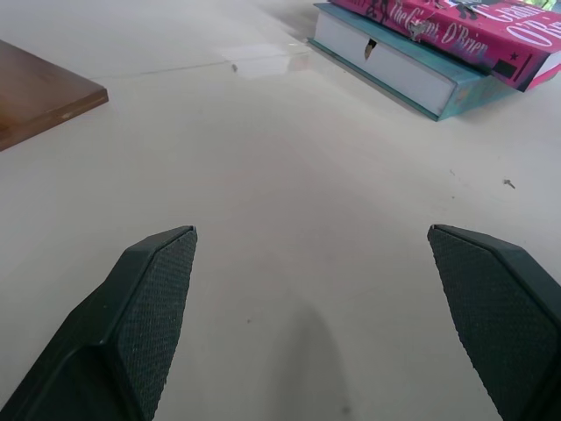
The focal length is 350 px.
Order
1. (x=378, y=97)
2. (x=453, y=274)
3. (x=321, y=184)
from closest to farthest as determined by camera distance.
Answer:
(x=453, y=274)
(x=321, y=184)
(x=378, y=97)

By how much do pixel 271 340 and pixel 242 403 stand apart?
0.022 meters

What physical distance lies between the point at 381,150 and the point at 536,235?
0.096 metres

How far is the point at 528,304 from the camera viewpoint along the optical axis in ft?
0.207

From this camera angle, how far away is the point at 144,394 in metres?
0.065

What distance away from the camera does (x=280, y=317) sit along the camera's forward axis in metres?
0.123

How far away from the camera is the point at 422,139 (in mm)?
237

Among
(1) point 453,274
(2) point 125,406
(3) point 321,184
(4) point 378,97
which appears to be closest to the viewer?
(2) point 125,406

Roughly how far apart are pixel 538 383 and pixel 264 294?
0.084m

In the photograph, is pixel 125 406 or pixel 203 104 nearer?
pixel 125 406

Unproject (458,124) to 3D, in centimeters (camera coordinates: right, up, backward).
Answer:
(13.6, 6.7, -26.3)

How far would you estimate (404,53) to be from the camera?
0.269 m

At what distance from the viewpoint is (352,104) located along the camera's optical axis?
0.834 feet

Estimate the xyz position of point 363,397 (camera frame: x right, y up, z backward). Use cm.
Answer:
(2.6, -5.9, -10.8)

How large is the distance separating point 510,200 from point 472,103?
114mm

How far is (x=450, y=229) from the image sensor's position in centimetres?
9.3

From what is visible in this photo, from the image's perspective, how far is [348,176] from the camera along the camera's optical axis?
0.191 m

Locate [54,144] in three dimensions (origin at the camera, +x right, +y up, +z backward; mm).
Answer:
(-113, 34, -171)

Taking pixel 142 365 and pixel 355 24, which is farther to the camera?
pixel 355 24

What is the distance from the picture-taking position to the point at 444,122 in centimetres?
26.1

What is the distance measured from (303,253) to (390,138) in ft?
0.412

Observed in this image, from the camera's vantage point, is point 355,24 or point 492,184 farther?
point 355,24

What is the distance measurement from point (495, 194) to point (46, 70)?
27.7 centimetres
